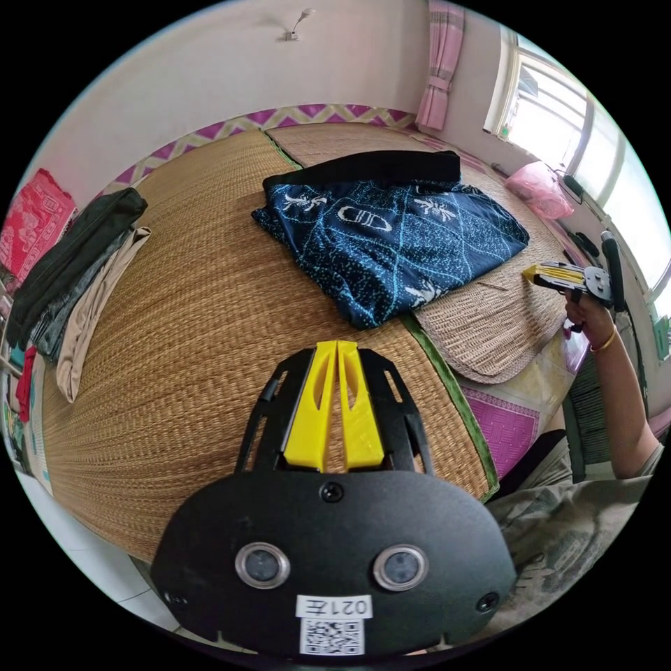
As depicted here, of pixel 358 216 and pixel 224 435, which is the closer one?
pixel 224 435

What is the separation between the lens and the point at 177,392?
185 millimetres

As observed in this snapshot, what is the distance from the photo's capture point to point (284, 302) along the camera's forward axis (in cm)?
24.1

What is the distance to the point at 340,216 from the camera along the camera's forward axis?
0.30 m

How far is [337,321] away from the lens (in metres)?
0.24

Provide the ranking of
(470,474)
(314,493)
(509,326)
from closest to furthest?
1. (314,493)
2. (470,474)
3. (509,326)

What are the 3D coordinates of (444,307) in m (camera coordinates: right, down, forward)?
(0.157, -0.051, 0.261)

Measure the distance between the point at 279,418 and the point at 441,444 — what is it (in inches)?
7.26

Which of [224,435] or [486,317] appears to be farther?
[486,317]

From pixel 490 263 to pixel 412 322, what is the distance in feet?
0.83

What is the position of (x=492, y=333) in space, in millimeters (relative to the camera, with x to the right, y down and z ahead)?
(241, -14, 250)

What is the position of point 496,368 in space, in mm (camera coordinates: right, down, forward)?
(224, 38, 222)

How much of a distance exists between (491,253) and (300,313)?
408 millimetres

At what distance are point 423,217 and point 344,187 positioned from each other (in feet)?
0.62

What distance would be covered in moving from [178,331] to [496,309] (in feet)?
1.62

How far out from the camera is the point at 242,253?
0.28m

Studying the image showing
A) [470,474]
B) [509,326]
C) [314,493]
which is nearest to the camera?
[314,493]

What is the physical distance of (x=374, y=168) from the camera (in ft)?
1.16

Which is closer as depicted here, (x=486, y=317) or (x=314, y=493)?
(x=314, y=493)

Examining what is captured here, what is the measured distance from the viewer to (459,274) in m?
0.27

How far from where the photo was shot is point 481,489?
0.15 metres

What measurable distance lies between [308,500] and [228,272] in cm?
30.3

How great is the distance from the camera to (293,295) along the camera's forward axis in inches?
9.75
